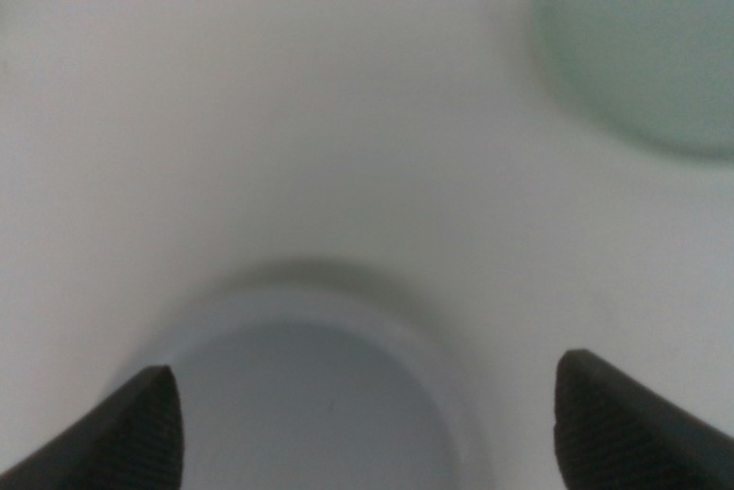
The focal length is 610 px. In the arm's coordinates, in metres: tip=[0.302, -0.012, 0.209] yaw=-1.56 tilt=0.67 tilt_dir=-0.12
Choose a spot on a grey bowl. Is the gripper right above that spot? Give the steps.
Grey bowl: at (314, 400)
Going straight down, the gripper lands at: (330, 425)
Error right in the image ≈ -0.008 m
Error up in the image ≈ 0.011 m
Image right, in the arm's axes = (cos(yaw), sin(yaw)) = (cos(-1.56), sin(-1.56)) = (0.011, -1.000)
Image up, in the arm's axes = (-sin(yaw), cos(yaw)) = (1.000, 0.011)
Move = error right · image right + error up · image up = -0.008 · (0.011, -1.000) + 0.011 · (1.000, 0.011) = (0.011, 0.008) m
Goal = tip + move = (0.302, -0.012) + (0.011, 0.008) = (0.313, -0.004) m
Distance to move = √(0.011² + 0.008²) = 0.014 m
Lined up (within 0.02 m)? 0.014 < 0.02, so yes
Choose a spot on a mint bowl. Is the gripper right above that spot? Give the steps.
Mint bowl: at (666, 68)
Going straight down, the gripper lands at: (330, 425)
Error right in the image ≈ 0.198 m
Error up in the image ≈ 0.194 m
Image right, in the arm's axes = (cos(yaw), sin(yaw)) = (cos(-1.56), sin(-1.56)) = (0.011, -1.000)
Image up, in the arm's axes = (-sin(yaw), cos(yaw)) = (1.000, 0.011)
Move = error right · image right + error up · image up = 0.198 · (0.011, -1.000) + 0.194 · (1.000, 0.011) = (0.196, -0.196) m
Goal = tip + move = (0.302, -0.012) + (0.196, -0.196) = (0.498, -0.208) m
Distance to move = √(0.196² + (-0.196)²) = 0.277 m
Lined up (within 0.02 m)? 0.277 ≥ 0.02, so no
